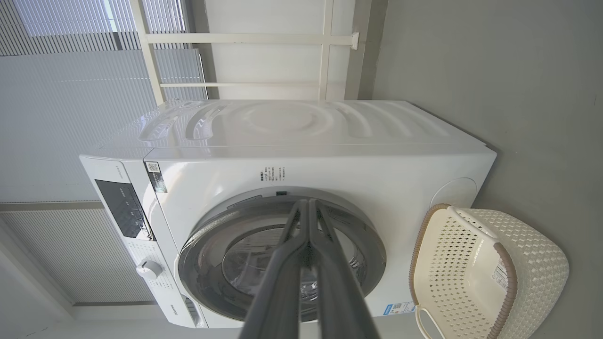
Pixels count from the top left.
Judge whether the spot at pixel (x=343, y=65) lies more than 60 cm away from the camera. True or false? True
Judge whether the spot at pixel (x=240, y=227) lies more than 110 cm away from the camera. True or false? False
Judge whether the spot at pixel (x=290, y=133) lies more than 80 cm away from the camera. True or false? False
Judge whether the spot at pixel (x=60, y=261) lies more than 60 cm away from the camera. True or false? True
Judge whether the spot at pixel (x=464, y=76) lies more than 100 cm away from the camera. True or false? False
